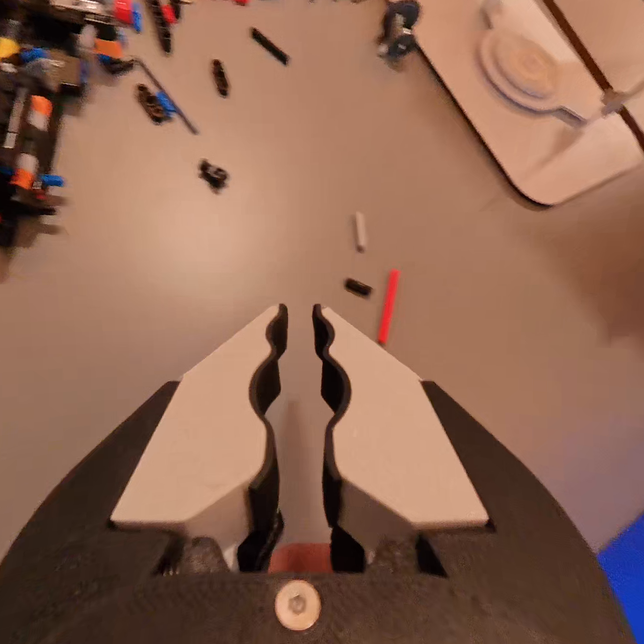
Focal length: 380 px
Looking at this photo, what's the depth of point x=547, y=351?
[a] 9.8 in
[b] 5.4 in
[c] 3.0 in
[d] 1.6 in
[a] 9.8 in
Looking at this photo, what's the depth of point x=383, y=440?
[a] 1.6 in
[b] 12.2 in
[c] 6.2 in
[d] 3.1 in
[d] 3.1 in
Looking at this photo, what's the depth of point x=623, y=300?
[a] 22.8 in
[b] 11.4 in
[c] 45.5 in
[b] 11.4 in
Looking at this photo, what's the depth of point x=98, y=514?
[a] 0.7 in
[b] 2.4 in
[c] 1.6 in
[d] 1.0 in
[b] 2.4 in
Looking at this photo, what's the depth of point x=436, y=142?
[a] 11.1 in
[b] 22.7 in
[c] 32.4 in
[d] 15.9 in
[a] 11.1 in
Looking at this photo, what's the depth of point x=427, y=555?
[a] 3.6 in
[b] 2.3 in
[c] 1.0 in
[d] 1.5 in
[b] 2.3 in
